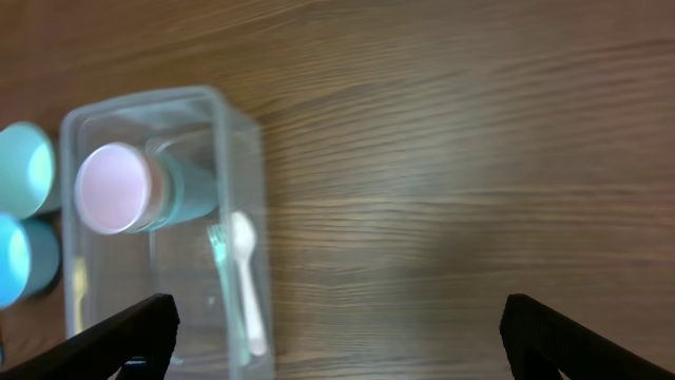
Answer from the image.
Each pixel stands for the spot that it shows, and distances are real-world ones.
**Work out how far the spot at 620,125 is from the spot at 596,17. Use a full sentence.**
The direct distance between the spot at 620,125 and the spot at 596,17 works out to 9.9 centimeters.

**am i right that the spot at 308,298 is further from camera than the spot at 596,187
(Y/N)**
Y.

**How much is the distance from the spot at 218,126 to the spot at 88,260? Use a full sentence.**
In the real scene, the spot at 218,126 and the spot at 88,260 are separated by 21.2 centimeters, point to point.

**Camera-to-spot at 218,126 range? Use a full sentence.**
The estimated depth of the spot at 218,126 from the camera is 29.9 centimeters.

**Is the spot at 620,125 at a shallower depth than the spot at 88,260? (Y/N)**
Y.

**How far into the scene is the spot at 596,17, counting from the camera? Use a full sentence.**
The distance between the lens and the spot at 596,17 is 30.4 centimeters.

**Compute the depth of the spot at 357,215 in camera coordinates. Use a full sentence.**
Looking through the camera, the spot at 357,215 is about 35.9 centimeters away.

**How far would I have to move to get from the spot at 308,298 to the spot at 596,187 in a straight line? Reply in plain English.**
Straight-line distance, the spot at 308,298 to the spot at 596,187: 29.5 centimeters.

